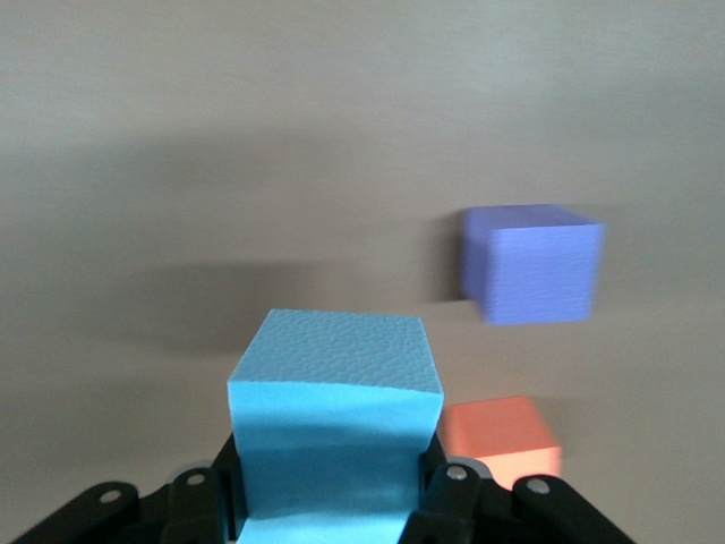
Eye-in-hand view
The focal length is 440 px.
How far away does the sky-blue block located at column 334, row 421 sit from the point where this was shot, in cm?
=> The depth is 12.5 cm.
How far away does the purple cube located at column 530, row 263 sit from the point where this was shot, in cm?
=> The depth is 25.1 cm.
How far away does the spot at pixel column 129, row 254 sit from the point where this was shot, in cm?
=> The depth is 30.0 cm.
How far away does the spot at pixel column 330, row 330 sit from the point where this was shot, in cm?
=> The depth is 15.7 cm.
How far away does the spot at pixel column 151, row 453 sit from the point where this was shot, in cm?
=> The depth is 36.4 cm.
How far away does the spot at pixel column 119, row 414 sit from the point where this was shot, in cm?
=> The depth is 34.8 cm.
